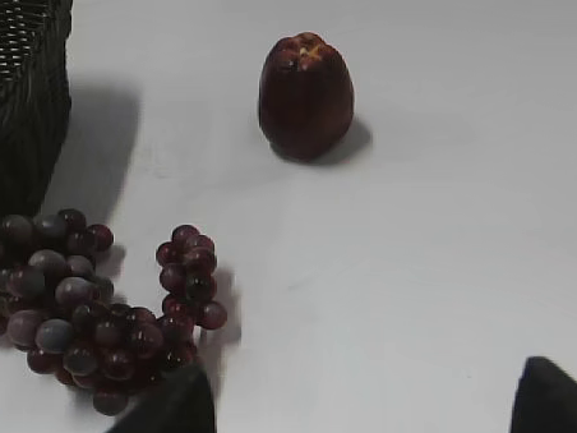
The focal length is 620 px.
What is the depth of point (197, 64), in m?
0.589
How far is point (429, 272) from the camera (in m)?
0.427
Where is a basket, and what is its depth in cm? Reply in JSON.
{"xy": [14, 38], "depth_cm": 52.9}
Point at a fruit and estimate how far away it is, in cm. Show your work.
Position in the image: (307, 88)
Edge pixels: (305, 32), (305, 160)
Apparent span = 160 − 32 = 128 px
Actual span ≈ 9.3 cm
Distance from the camera = focal length × actual span ÷ apparent span = 620 × 9.3 ÷ 128 = 45.0 cm
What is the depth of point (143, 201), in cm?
48.4
